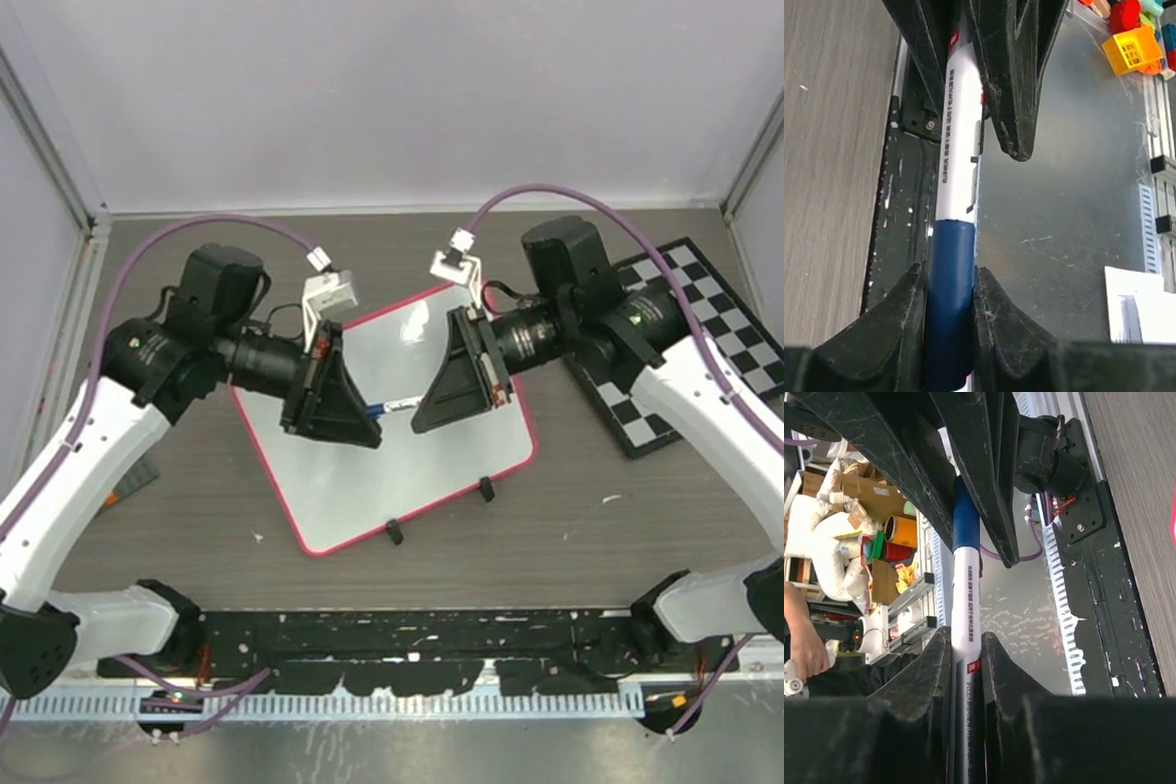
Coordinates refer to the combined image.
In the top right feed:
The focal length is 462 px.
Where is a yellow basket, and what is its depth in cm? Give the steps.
Pixel: (1130, 50)
Endpoints: (1125, 33), (1139, 68)
Size in pixels = sqrt((1139 - 1125)**2 + (68 - 33)**2) = 38 px
True size ~ 6.9 cm
Distance from the camera = focal length * true size / size in pixels = 462 * 6.9 / 38 = 83.9 cm
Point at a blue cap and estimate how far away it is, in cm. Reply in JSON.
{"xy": [948, 277], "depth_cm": 11.3}
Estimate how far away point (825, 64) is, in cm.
49.8
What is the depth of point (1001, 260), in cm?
56.7
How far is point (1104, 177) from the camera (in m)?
0.735
